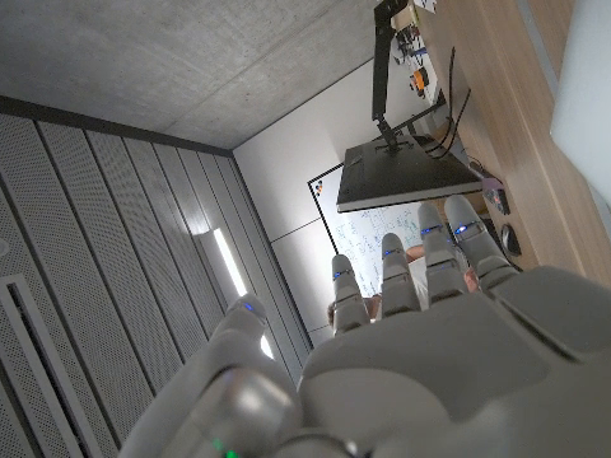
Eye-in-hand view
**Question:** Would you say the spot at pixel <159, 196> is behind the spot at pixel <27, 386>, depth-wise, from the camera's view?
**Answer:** yep

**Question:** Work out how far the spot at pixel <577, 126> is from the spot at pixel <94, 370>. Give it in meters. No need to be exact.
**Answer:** 1.5

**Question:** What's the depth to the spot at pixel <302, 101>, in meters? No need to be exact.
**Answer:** 2.4

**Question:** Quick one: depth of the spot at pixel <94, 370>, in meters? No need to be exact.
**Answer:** 1.2

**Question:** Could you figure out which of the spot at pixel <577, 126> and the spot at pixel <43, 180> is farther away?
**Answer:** spot at pixel <43, 180>

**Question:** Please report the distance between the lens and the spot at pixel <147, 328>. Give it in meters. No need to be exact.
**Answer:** 1.4

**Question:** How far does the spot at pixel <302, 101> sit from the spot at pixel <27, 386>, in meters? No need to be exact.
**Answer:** 2.2

